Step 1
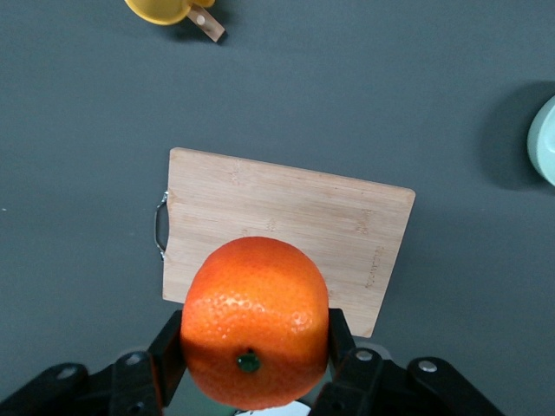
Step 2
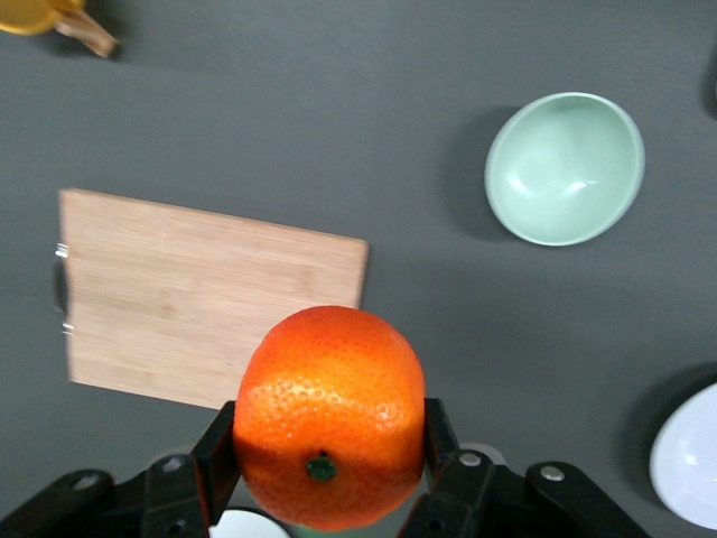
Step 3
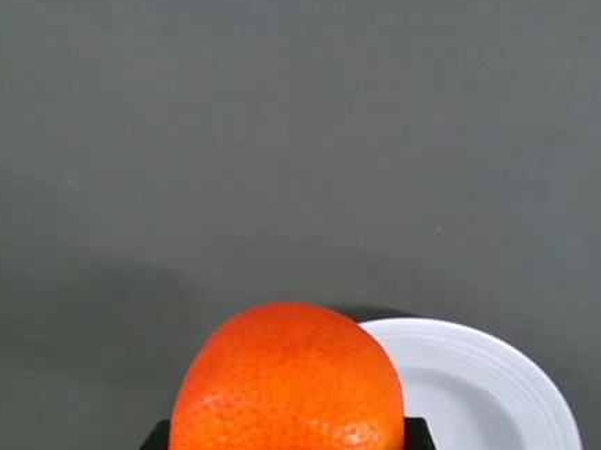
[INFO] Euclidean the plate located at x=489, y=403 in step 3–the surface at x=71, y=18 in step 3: 29.7 centimeters.
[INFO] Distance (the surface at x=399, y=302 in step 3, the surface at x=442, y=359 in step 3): 4.1 centimeters.
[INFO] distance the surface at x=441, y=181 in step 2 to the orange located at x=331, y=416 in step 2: 35.7 centimeters.
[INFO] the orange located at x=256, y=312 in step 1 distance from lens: 13.1 centimeters.
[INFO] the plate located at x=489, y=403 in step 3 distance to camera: 29.2 centimeters.
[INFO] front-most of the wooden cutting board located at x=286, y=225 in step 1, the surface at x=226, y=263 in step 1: The surface at x=226, y=263 in step 1.
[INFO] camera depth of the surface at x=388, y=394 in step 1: 10.3 centimeters.
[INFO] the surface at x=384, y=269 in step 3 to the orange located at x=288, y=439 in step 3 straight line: 18.1 centimeters.
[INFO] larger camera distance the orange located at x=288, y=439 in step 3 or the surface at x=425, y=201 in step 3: The surface at x=425, y=201 in step 3.
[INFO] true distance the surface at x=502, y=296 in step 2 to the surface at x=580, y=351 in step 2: 11.5 centimeters.
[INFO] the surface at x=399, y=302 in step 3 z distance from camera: 30.3 centimeters.
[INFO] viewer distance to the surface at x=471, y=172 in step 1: 43.9 centimeters.
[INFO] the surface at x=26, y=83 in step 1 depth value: 44.4 centimeters.
